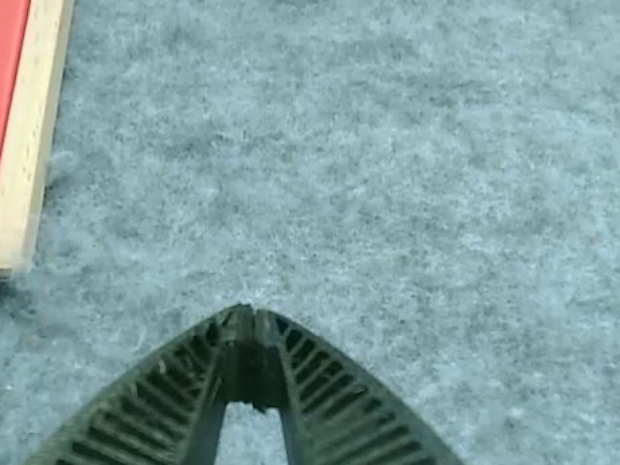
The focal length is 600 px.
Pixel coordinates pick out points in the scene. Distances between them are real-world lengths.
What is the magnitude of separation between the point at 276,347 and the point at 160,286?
58 mm

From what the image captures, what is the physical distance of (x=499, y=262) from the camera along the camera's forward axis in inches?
6.66

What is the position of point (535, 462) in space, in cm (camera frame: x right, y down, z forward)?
(5.5, 5.6, 15.3)

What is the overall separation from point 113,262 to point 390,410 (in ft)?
0.307

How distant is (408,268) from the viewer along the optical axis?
0.166 meters

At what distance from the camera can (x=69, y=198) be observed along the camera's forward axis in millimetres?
165

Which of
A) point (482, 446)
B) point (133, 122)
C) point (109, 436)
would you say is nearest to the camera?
point (109, 436)

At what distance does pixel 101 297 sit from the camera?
0.157 m

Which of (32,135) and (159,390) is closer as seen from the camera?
(159,390)

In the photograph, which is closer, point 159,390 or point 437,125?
point 159,390

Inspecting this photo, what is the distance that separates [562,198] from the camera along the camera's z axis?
0.582 ft

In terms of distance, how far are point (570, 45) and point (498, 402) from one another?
118 mm

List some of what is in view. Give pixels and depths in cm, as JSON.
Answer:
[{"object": "tray", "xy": [36, 153], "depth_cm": 16.1}]

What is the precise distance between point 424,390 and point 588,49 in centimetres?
12.4

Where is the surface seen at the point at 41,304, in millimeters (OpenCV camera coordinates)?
(-69, 18, 155)

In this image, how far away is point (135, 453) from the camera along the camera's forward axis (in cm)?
8.5

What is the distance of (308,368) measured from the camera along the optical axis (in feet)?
0.346

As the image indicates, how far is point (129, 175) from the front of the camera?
0.169m
